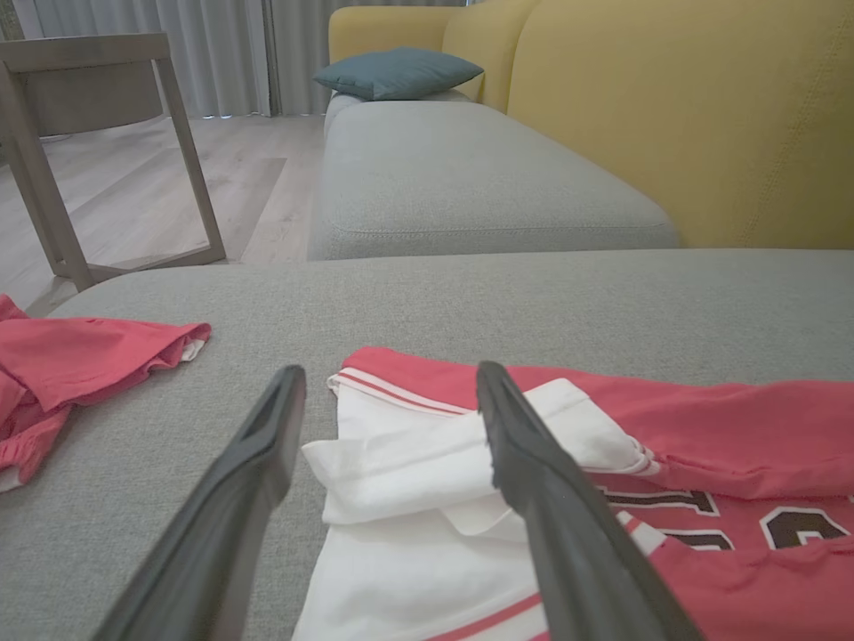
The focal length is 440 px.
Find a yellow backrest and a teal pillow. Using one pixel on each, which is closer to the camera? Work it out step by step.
Yellow backrest: at (766, 108), depth ~ 54.4 cm
Teal pillow: at (402, 74), depth ~ 152.6 cm
Depths: 54.4 < 152.6
Answer: yellow backrest
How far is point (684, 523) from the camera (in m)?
0.19
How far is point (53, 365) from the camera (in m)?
0.26
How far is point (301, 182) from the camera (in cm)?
194.1
